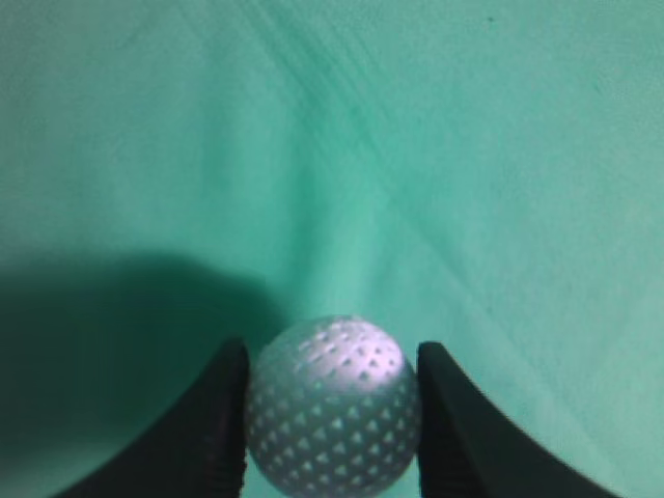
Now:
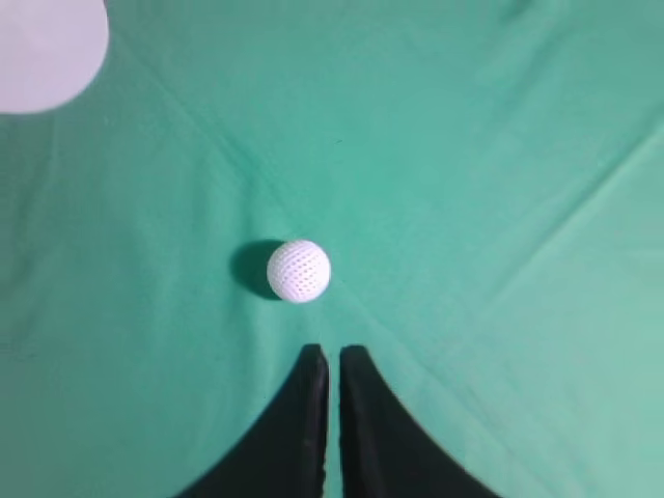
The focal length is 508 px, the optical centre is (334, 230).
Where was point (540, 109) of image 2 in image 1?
out of view
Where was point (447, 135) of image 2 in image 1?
out of view
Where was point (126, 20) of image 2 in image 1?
out of view
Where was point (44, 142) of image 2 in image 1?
out of view
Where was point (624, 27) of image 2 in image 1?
out of view
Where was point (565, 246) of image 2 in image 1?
out of view
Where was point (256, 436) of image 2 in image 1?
on the gripper
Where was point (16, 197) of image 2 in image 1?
out of view
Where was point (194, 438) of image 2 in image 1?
out of view
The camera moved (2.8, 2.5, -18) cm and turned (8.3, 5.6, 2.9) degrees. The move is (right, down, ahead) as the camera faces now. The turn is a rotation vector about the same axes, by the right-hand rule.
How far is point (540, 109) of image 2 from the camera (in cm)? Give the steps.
Match in image 1: out of view, so can't triangulate
Depth by eye ≈ 39.9 cm
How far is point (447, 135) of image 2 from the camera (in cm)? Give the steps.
Match in image 1: out of view, so can't triangulate
Depth by eye ≈ 39.0 cm
